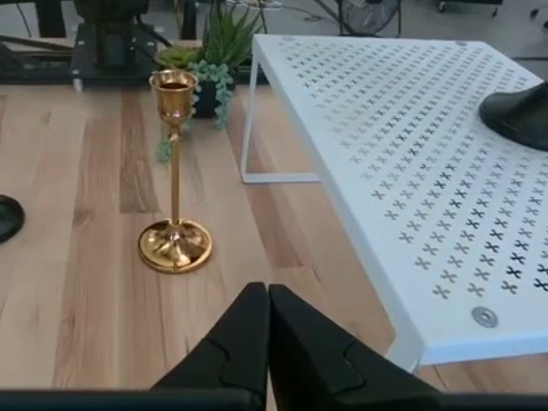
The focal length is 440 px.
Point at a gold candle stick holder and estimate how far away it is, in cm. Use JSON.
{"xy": [175, 243], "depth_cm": 38.4}
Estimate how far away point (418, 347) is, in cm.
16.3
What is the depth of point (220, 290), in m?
0.366
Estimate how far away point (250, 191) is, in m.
0.469
